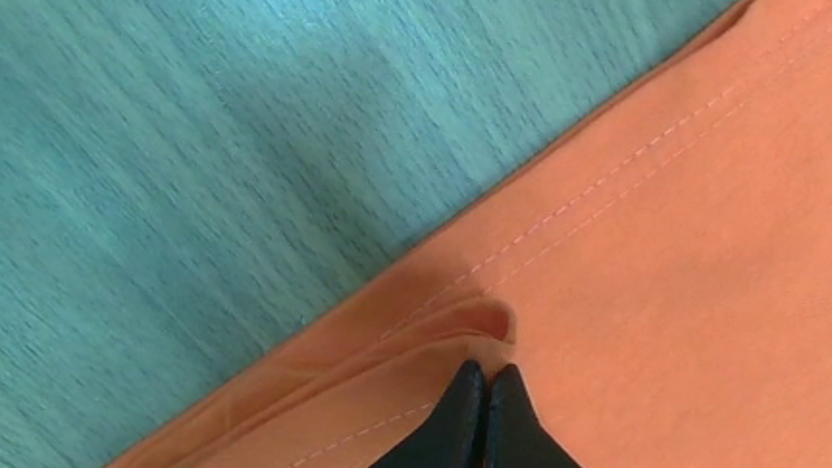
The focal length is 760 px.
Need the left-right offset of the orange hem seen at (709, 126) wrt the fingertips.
My estimate is 50 mm right.

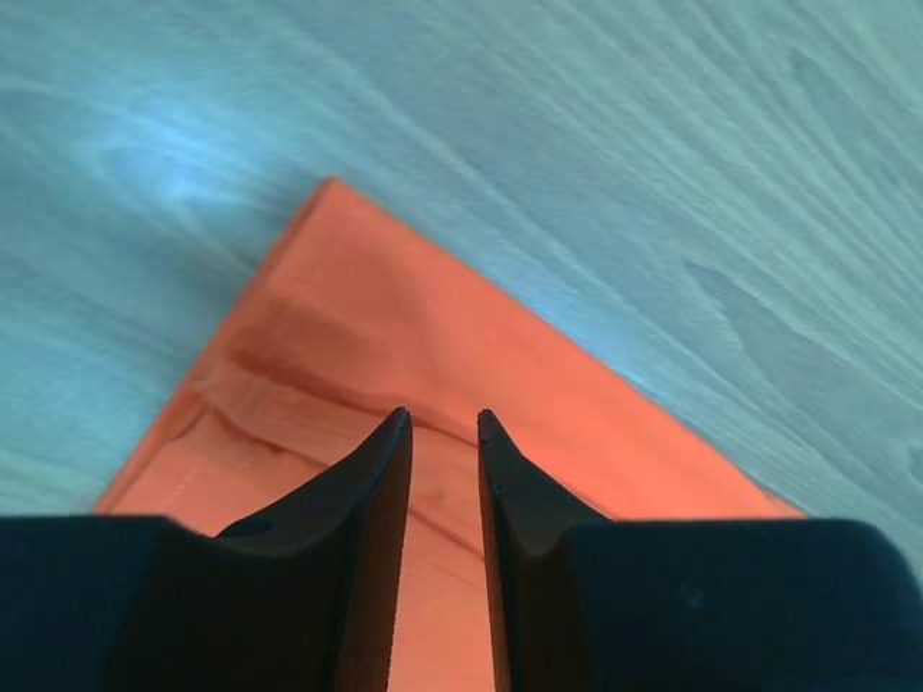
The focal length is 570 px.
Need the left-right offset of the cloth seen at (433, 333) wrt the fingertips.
My estimate is 5 mm left.

